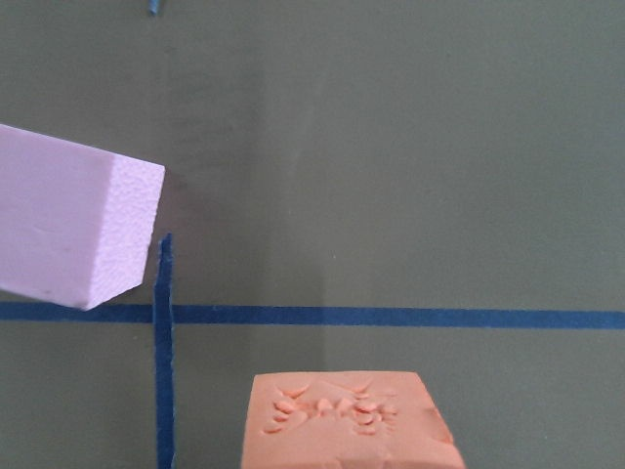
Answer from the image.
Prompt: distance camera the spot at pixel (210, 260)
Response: ~22.9cm

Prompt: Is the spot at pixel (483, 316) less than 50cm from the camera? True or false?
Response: true

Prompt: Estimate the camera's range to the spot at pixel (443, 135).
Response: ~22.7cm

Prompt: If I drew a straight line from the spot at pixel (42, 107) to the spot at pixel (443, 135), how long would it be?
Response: ~19.8cm

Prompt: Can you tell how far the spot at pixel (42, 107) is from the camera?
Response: ~22.1cm

